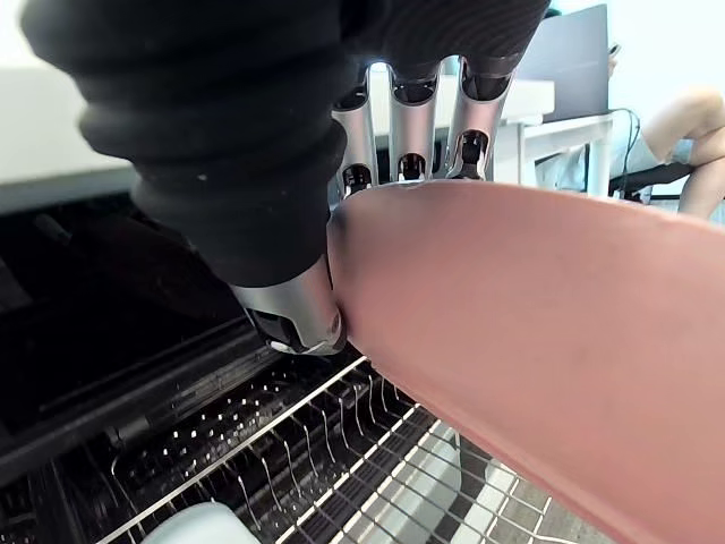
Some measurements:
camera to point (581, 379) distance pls 3in
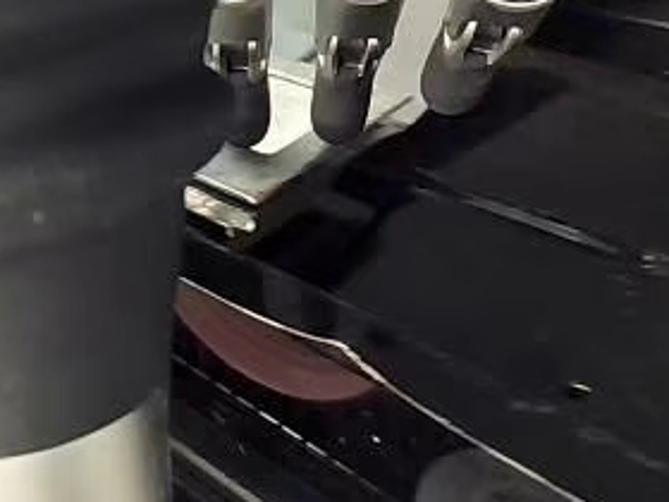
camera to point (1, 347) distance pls 2in
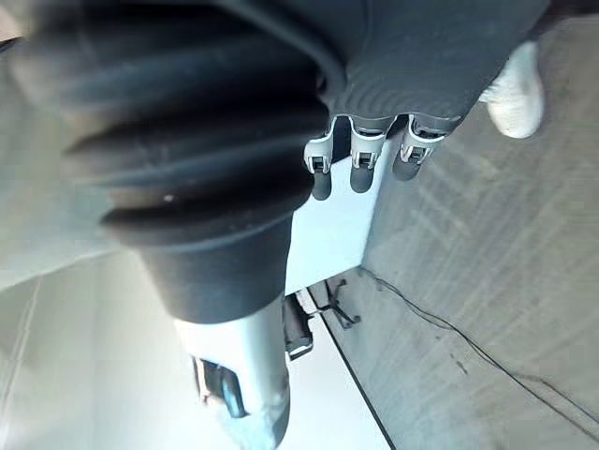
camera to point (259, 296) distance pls 4in
